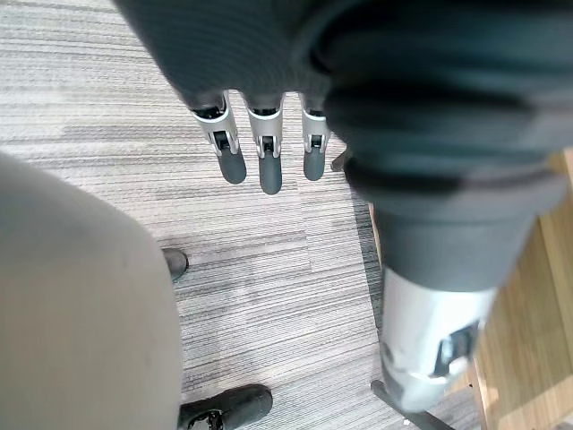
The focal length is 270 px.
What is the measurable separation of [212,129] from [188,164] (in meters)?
0.484

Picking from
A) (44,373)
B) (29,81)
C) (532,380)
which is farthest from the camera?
(29,81)

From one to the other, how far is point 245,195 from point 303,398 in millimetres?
461

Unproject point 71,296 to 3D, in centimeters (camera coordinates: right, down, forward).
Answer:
(-9.9, 3.3, 11.9)

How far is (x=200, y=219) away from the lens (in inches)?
22.14

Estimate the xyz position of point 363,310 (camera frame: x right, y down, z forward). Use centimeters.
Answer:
(16.9, 21.4, 66.2)

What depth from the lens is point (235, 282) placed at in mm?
570

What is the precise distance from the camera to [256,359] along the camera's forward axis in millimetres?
565

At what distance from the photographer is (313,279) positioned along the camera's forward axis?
629 mm

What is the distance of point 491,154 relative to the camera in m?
0.046

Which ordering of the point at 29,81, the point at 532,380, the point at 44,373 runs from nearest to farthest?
1. the point at 44,373
2. the point at 532,380
3. the point at 29,81

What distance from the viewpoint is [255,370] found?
56.2cm

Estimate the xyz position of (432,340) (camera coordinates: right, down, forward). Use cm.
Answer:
(3.4, 2.9, 6.7)

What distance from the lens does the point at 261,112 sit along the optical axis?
5.17 inches

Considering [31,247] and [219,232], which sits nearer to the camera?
[31,247]

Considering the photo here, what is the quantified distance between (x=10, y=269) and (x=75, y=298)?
27mm

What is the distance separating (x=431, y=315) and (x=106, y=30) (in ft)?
2.518

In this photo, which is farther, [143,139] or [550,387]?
[143,139]

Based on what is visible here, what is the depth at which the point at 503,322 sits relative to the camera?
1.326 feet

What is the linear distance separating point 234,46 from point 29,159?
2.069ft

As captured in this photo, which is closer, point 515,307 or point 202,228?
point 515,307

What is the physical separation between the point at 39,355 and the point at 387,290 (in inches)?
5.02

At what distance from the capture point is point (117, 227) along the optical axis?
0.166 m
